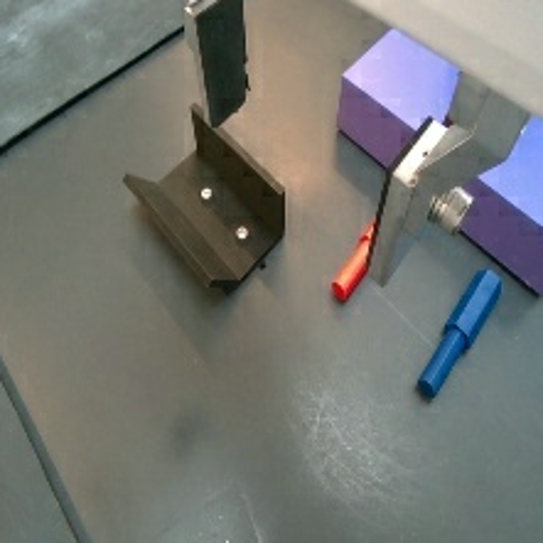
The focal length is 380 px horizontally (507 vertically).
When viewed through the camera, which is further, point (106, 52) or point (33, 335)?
point (106, 52)

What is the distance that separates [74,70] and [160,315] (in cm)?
25.8

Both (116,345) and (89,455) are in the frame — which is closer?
(89,455)

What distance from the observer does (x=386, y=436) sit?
28.4cm

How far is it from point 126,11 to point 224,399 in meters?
0.372

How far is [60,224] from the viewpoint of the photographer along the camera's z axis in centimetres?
36.5

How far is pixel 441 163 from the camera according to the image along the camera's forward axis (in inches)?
3.86

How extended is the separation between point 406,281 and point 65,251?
1.019 feet

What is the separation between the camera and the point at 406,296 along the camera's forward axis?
33.2 centimetres

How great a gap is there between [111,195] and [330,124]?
9.32 inches

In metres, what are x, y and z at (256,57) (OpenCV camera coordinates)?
(-0.018, -0.199, 0.468)

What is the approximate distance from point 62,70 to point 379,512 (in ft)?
1.485

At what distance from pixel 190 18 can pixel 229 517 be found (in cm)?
23.1

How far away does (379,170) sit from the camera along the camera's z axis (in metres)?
0.391

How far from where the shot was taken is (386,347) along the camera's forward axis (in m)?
0.312

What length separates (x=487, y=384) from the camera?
29.9 cm

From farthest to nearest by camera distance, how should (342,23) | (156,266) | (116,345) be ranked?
(342,23), (156,266), (116,345)

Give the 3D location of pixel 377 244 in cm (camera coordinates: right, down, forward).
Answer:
(3.5, -0.7, 12.5)

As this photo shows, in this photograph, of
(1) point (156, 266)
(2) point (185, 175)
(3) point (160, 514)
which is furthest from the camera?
(2) point (185, 175)

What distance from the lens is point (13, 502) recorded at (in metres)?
0.247

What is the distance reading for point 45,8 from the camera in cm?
41.2

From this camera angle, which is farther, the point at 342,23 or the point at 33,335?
the point at 342,23

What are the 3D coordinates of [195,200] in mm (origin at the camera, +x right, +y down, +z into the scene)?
(-73, -51, 367)
